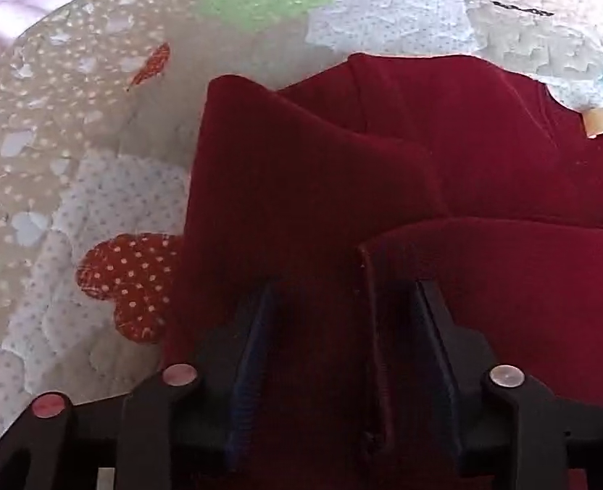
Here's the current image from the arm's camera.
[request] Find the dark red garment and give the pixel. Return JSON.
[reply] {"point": [562, 293]}
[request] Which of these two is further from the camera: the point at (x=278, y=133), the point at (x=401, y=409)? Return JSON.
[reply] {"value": "point at (x=278, y=133)"}
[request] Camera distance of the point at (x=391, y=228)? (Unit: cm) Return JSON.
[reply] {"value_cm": 12.7}
